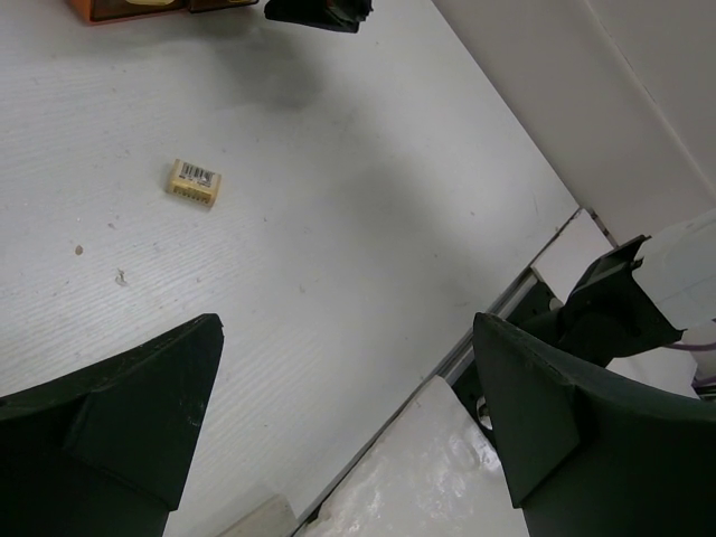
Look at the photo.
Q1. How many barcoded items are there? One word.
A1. One

Q2. Going 0.2 m along the direction the fingers point: short of the small tan block seen at (194, 182) still?
A2. Nope.

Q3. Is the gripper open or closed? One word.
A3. Open

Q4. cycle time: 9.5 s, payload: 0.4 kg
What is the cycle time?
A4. The cycle time is 9.5 s.

Q5. Relative to my fingertips, how far to the side is the small tan block seen at (194, 182)? I need it in m.
A5. 0.108 m left, roughly.

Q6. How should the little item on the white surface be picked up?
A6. Center the fingers over it, lower them carefully and grip it gently by its opposite sides.

